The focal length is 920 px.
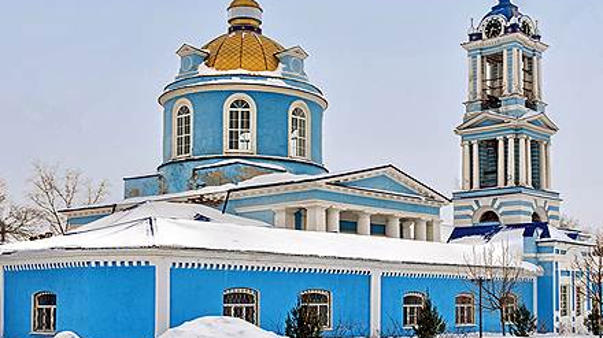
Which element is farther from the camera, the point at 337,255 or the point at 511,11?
the point at 511,11

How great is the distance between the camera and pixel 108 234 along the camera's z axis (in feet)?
83.6

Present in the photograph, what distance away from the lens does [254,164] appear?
3647 cm

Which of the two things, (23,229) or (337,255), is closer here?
(337,255)

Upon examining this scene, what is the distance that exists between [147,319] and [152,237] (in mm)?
2308

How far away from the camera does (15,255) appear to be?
25706 mm

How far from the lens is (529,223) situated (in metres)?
38.9

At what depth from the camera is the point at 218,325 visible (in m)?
21.4

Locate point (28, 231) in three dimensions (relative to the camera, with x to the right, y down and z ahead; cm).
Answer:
(-1435, 335, 4903)

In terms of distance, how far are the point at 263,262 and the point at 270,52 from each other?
52.1 feet

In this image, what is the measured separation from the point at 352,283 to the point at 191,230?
18.3 ft

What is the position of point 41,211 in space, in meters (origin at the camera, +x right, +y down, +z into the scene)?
(-13.96, 2.33, 50.26)

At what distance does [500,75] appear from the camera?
44.3 m

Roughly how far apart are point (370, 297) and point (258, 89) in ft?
39.9

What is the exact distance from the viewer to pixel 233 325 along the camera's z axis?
21.5 metres

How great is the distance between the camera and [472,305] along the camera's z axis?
32796 mm

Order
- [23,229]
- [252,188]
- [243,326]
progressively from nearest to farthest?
[243,326] → [252,188] → [23,229]

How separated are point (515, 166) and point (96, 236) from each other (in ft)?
75.3

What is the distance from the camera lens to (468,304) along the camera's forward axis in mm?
32655

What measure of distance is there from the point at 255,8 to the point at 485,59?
37.9ft

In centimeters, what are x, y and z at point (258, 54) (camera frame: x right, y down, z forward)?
(-180, -485, 3927)

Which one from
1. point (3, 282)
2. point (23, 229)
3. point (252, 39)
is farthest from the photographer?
point (23, 229)

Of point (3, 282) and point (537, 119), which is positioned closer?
point (3, 282)
